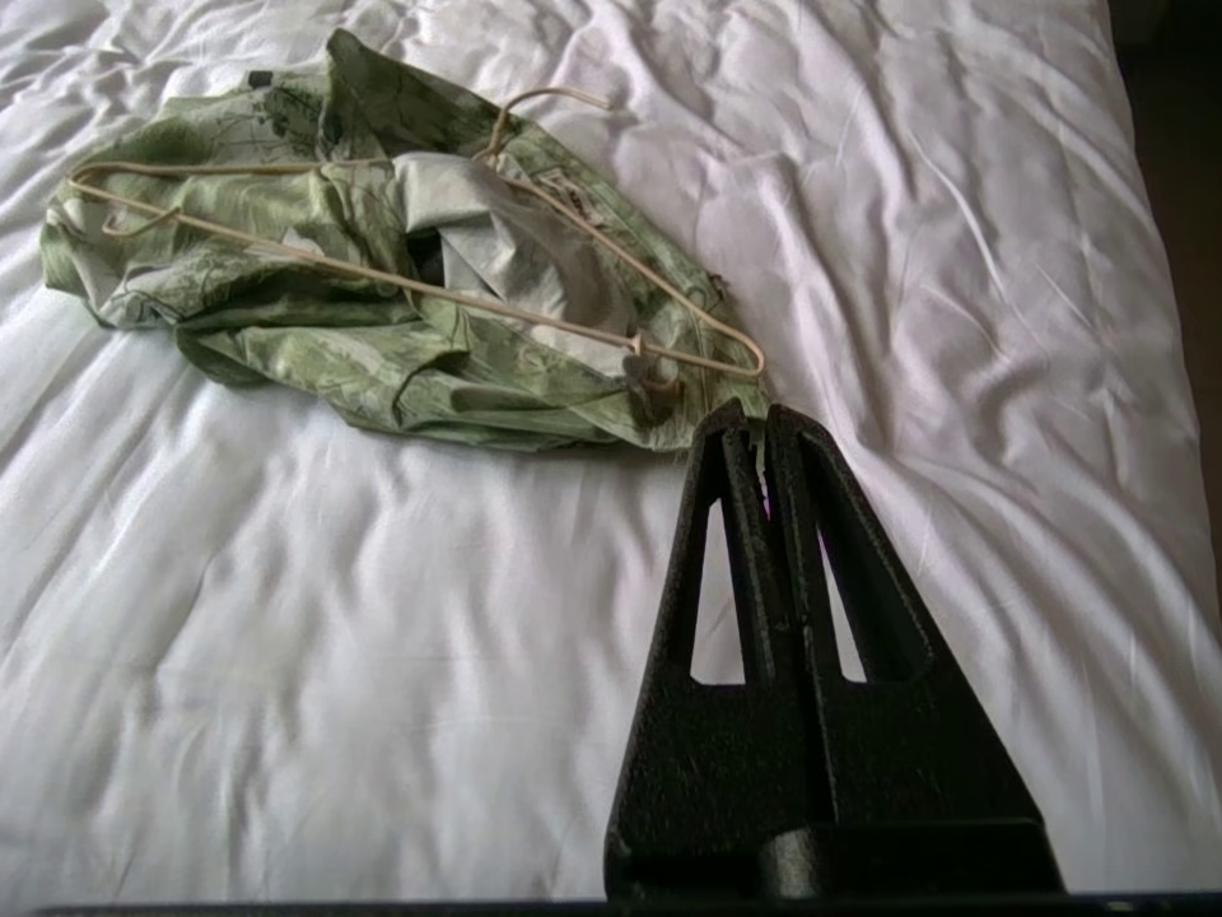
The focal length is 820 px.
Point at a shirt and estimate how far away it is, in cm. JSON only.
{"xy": [363, 344], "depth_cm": 42.0}
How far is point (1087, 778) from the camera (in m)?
0.353
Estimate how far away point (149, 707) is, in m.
0.355
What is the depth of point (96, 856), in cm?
32.9
